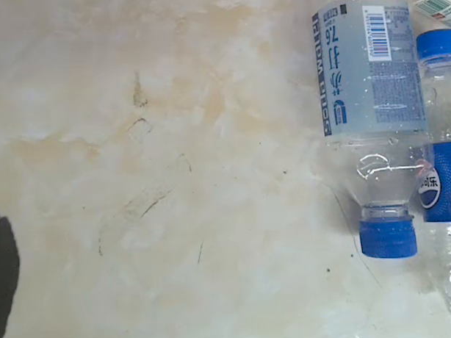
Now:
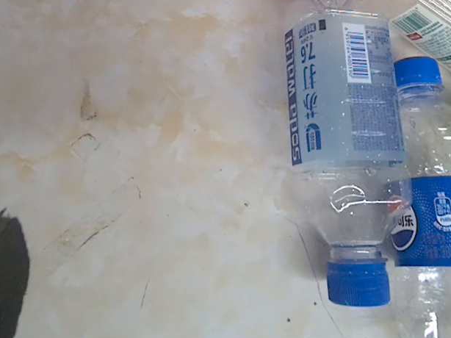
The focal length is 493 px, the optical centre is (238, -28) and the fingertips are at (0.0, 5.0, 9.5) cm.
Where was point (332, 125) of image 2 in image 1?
[356, 101]
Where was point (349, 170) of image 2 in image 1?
[373, 140]
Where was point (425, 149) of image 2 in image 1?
[447, 117]
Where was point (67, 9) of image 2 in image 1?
[115, 10]
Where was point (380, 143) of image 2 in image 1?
[401, 115]
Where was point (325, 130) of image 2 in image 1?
[350, 105]
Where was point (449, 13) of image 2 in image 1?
out of view
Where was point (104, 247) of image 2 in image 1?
[163, 214]
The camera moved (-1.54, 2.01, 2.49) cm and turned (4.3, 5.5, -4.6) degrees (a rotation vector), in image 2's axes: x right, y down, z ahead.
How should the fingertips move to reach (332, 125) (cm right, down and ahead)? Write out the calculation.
Match in image 1: (356, 101)
Lens distortion: small
Without the rotation = (356, 101) rotated by (-4.3, -5.5, 4.6) degrees = (297, 146)
Disparity in x = 297 − 332 = -35 px
Pixels from centre = 297 − 238 = 59 px
Depth = (focal length × move right − pixels from centre × move ahead) / disparity = (493 × (-1.54) − 59 × 2.49) / (-35) = (-759.22 − 146.91) / (-35) = -906.13 / (-35) = 25.9 cm
Right of the camera ≈ 4.9 cm
Down from the camera ≈ 7.5 cm
From the fingertips = (right, down, depth) − fingertips = (4.9, 7.5, 25.9) − (0.0, 5.0, 9.5) = (4.9, 2.5, 16.4) cm
Between the fingers? no
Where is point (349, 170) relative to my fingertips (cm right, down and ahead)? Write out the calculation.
Match in image 1: (373, 140)
Lens distortion: small
Without the rotation = (373, 140) rotated by (-4.3, -5.5, 4.6) degrees = (311, 187)
Disparity in x = 311 − 349 = -38 px
Pixels from centre = 311 − 238 = 73 px
Depth = (focal length × move right − pixels from centre × move ahead) / disparity = (493 × (-1.54) − 73 × 2.49) / (-38) = (-759.22 − 181.77) / (-38) = -940.99 / (-38) = 24.8 cm
Right of the camera ≈ 5.6 cm
Down from the camera ≈ 9.3 cm
From the fingertips = (right, down, depth) − fingertips = (5.6, 9.3, 24.8) − (0.0, 5.0, 9.5) = (5.6, 4.3, 15.3) cm
Between the fingers? no
